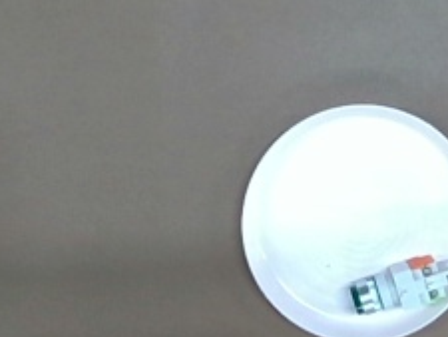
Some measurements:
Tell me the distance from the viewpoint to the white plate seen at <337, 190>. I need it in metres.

0.598

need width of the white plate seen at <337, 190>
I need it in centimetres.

18.6

